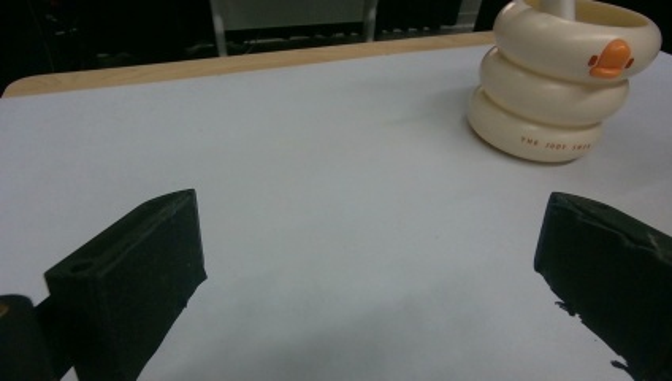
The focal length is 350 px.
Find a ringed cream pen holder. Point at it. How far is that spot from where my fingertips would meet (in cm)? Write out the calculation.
Where the fingertips would meet: pixel (365, 214), depth: about 11.4 cm
Ringed cream pen holder: pixel (561, 62), depth: about 21.4 cm
Ahead = object depth - fingertip depth = 21.4 - 11.4 = 10.0 cm
Right of the fingertips: about 13.2 cm
Down from the fingertips: about -8.8 cm
Distance = sqrt(ahead^2 + right^2 + down^2) = sqrt(10.0^2 + 13.2^2 + (-8.8)^2) = 18.8 cm
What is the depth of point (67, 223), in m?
0.197
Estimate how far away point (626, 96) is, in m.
0.240
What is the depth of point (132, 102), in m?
0.301
